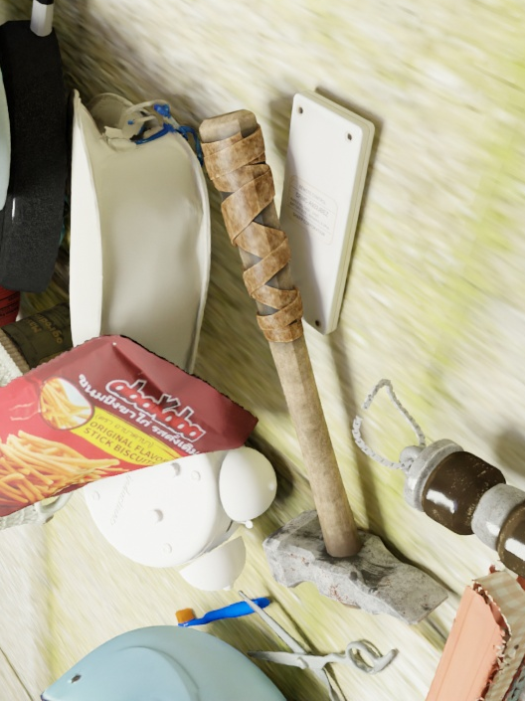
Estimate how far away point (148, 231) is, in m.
0.60
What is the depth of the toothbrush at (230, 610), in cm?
79.8
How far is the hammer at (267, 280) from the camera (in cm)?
54.1
